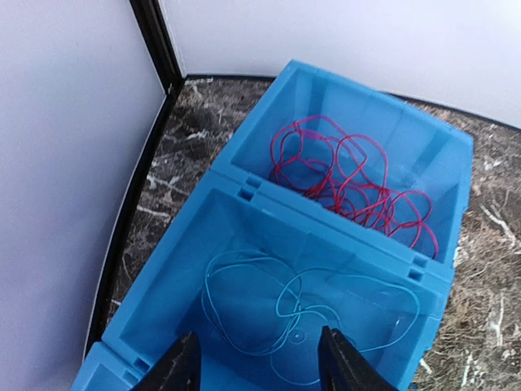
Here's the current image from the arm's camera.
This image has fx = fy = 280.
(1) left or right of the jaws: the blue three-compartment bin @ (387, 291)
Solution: Right
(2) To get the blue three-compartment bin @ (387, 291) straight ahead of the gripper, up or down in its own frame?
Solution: Down
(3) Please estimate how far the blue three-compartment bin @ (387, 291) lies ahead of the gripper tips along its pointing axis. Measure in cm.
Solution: 9.3 cm
